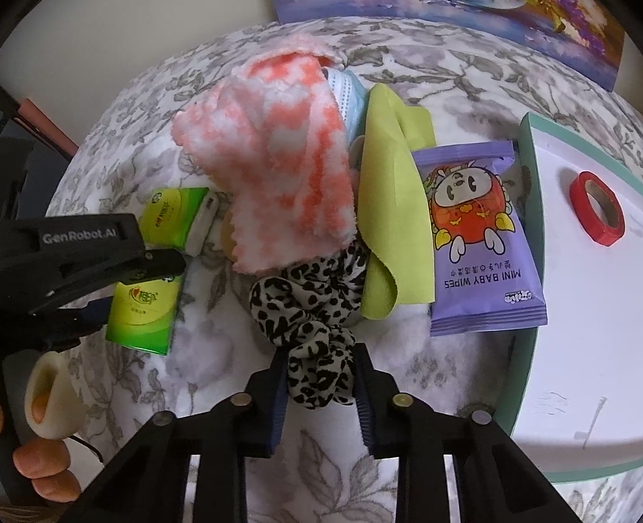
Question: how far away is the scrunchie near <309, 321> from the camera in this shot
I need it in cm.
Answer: 11.5 cm.

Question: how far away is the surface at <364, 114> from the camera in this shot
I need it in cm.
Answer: 12.9 cm.

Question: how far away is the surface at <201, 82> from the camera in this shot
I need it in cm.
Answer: 28.7 cm.

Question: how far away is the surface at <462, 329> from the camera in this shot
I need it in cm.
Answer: 11.3 cm.

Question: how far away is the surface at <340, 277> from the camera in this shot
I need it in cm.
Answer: 12.1 cm.

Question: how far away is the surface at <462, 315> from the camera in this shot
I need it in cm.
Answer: 11.7 cm.

